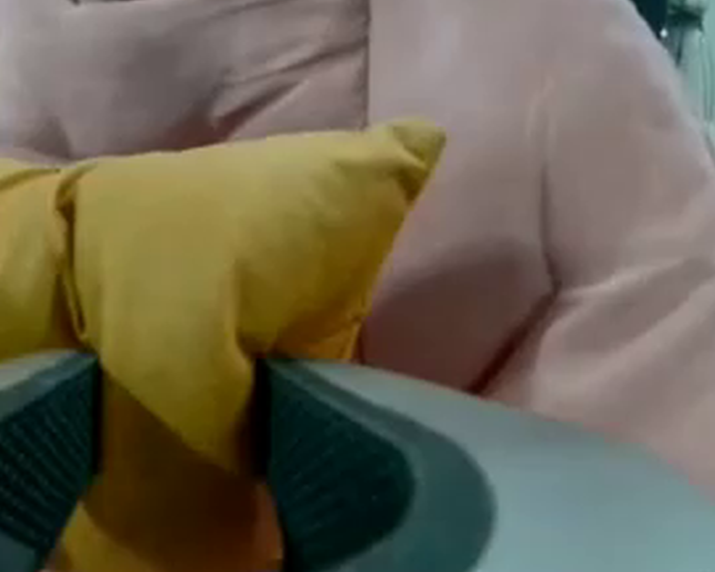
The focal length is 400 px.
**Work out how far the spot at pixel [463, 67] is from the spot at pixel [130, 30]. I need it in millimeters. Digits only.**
223

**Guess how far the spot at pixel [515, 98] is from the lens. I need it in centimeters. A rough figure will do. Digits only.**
18

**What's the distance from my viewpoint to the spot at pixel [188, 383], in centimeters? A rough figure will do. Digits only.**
10

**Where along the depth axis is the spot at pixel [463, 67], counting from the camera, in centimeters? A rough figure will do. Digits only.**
20

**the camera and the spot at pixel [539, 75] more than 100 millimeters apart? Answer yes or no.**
yes

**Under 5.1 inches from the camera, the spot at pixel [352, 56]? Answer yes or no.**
no

